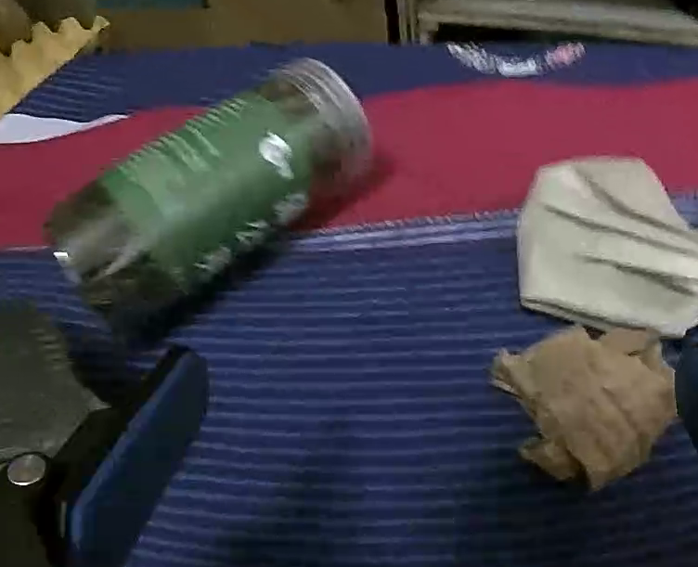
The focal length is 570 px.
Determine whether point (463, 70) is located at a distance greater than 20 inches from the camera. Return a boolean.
False

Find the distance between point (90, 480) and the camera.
Approx. 3.0 inches.

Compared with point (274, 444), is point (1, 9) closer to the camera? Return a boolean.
False

